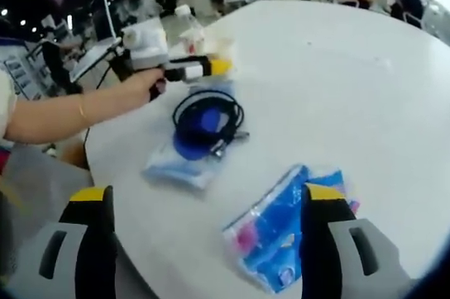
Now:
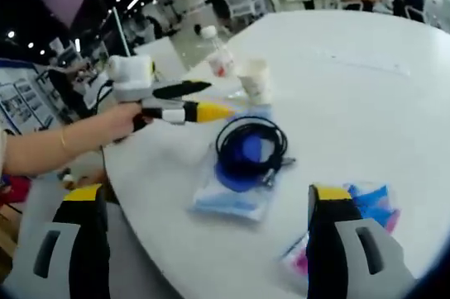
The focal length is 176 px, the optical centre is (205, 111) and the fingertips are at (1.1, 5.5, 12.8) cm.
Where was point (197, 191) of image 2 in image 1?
[152, 156]
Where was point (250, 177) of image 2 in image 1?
[203, 146]
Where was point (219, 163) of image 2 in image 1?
[176, 132]
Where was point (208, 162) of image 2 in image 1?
[168, 131]
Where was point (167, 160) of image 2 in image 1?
[134, 129]
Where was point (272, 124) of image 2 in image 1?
[232, 99]
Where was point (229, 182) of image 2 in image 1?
[182, 150]
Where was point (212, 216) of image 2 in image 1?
[163, 181]
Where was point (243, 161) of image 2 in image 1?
[198, 131]
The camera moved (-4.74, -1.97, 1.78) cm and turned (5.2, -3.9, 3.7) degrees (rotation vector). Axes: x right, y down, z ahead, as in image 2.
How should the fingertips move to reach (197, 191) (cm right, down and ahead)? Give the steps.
Same point in image 1: (152, 156)
Lens distortion: small
Corrected for the turn = (152, 156) rotated by (-5.2, 3.9, -3.7) degrees = (167, 176)
Parallax in x = 167 - 197 = -30 px
Pixels from centre = 167 - 205 = -38 px
Depth = (focal length × move right - pixels from centre × move ahead) / parallax = (176 × (-4.74) - (-38) × 1.78) / (-30) = (-834.24 - (-67.64)) / (-30) = -766.6 / (-30) = 25.6 cm
Right of the camera ≈ -1.3 cm
Down from the camera ≈ 12.5 cm
From the fingertips = (right, down, depth) - fingertips = (-1.3, 12.5, 25.6) - (1.1, 5.5, 12.8) = (-2.4, 7.0, 12.8) cm
Between the fingers? no
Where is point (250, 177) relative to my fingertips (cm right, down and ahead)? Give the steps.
Same point in image 1: (203, 146)
Lens distortion: too large to triangulate
Depth by eye ≈ 23.2 cm
Right of the camera ≈ 6.4 cm
Down from the camera ≈ 9.4 cm
From the fingertips = (right, down, depth) - fingertips = (6.4, 9.4, 23.2) - (1.1, 5.5, 12.8) = (5.3, 3.9, 10.4) cm
Between the fingers? no
